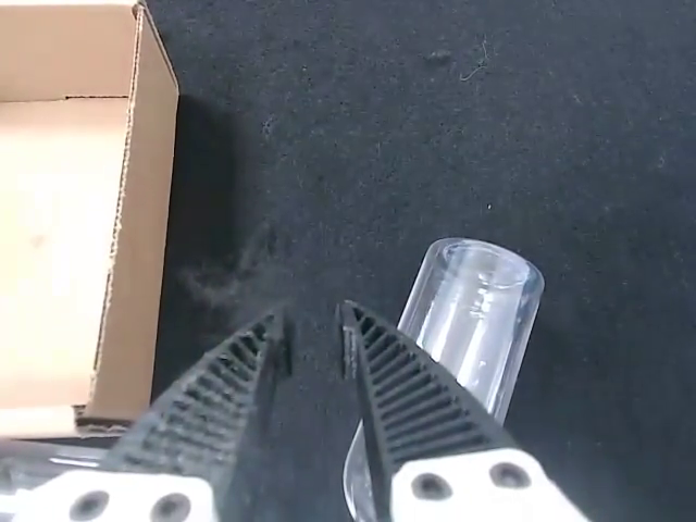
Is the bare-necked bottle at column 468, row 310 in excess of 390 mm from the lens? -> no
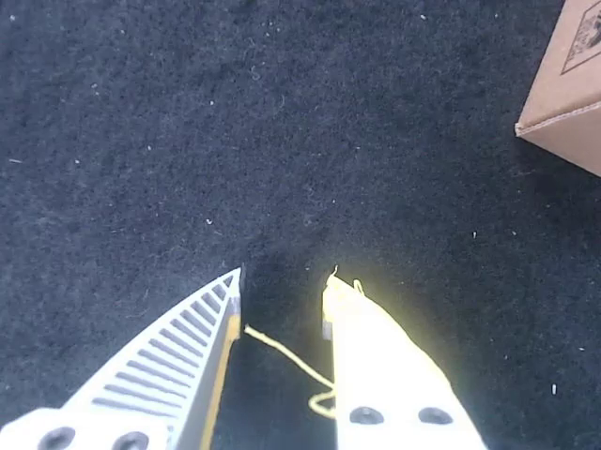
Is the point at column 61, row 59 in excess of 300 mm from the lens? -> no
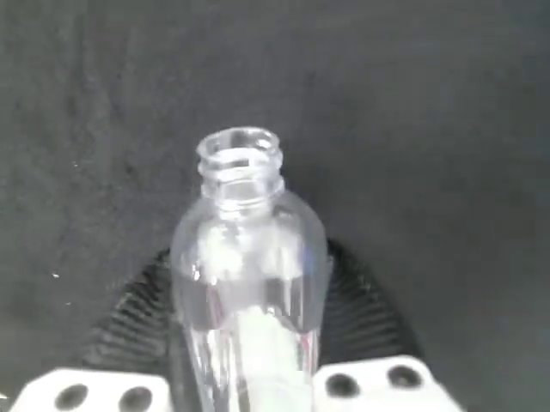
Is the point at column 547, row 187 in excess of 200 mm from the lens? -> no
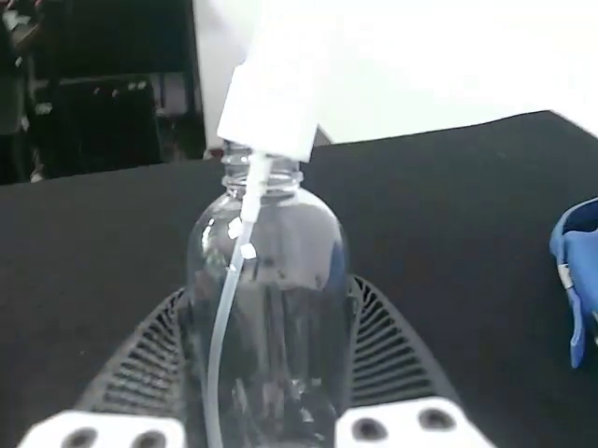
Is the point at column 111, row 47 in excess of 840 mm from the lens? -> yes
